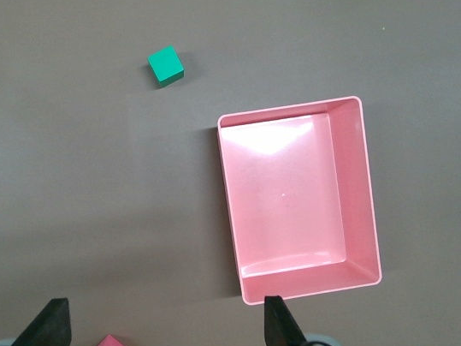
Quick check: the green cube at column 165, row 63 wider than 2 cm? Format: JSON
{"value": true}
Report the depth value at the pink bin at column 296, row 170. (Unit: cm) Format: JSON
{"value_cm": 64.5}
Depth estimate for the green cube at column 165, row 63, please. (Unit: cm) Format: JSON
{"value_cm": 58.3}
